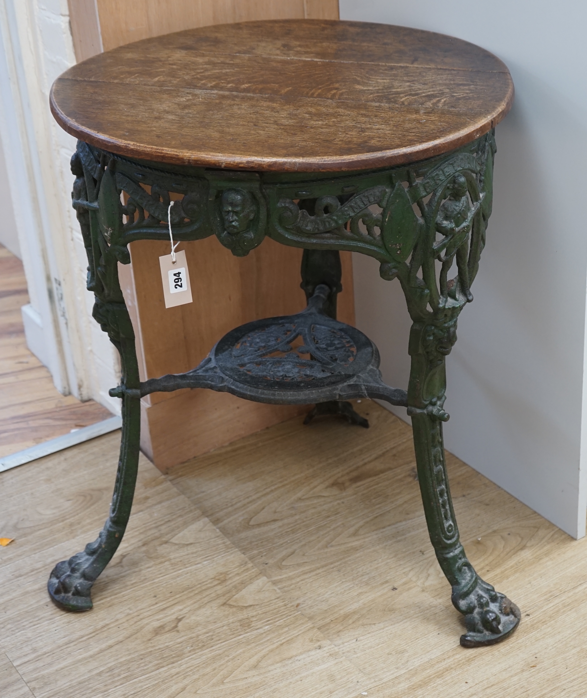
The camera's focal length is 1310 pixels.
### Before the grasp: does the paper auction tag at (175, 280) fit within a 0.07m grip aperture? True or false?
true

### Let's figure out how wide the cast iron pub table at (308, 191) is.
The real width of the cast iron pub table at (308, 191) is roughly 0.54m.

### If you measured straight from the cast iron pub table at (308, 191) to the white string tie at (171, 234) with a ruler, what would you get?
From the cast iron pub table at (308, 191) to the white string tie at (171, 234) it is 0.19m.

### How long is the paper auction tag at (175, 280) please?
Taking its longest dimension, the paper auction tag at (175, 280) measures about 0.07m.

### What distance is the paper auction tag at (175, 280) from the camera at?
As far as I can tell, the paper auction tag at (175, 280) is 1.67m from the camera.

